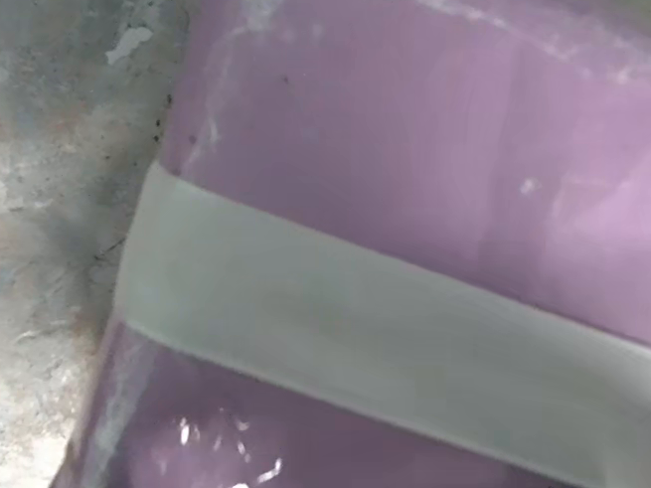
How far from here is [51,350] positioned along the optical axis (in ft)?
0.567

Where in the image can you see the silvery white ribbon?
(427, 327)

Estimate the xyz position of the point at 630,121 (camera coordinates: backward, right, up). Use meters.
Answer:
(-0.085, 0.040, 0.015)

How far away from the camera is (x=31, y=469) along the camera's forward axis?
183 mm

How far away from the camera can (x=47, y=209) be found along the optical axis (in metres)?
0.161

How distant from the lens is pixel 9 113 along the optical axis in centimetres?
15.2

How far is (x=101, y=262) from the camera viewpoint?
0.168 m

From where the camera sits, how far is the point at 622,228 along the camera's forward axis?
0.088 metres

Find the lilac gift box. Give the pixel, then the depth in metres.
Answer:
(482, 158), 0.084 metres

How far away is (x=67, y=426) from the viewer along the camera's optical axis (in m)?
0.180

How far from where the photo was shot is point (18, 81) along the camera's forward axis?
0.491 ft
